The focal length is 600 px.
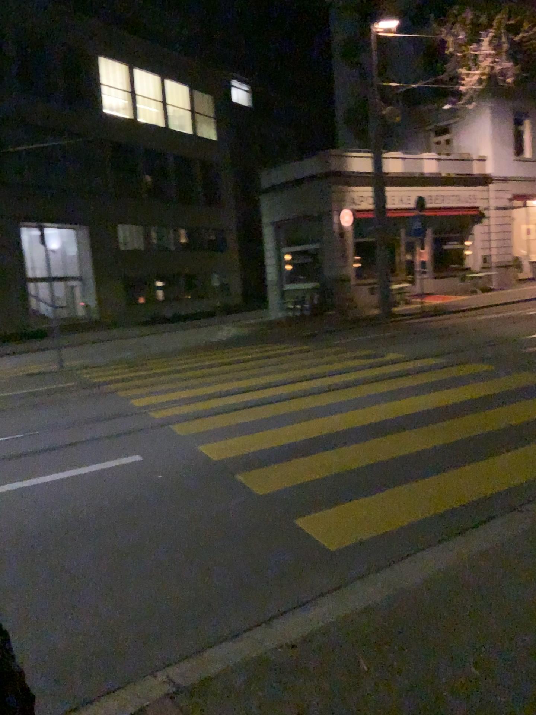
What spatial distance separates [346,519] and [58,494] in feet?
7.81

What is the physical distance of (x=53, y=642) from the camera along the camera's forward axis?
3.00 metres

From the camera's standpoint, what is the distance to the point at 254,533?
13.3 ft

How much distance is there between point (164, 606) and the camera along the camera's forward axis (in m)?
3.27

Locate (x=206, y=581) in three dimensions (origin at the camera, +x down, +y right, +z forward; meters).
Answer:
(1.35, -0.35, 3.50)

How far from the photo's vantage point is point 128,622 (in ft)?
10.3

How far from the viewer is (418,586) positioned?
3188mm

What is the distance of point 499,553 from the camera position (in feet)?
11.5

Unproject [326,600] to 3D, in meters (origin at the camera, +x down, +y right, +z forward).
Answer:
(1.33, 0.32, 3.17)

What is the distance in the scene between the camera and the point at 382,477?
484 cm

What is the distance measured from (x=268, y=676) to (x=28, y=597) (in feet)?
5.39

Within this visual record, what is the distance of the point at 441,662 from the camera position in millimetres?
2492

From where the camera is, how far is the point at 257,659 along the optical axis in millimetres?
2633

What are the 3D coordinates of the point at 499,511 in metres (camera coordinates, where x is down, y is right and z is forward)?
(1.12, 1.61, 4.14)
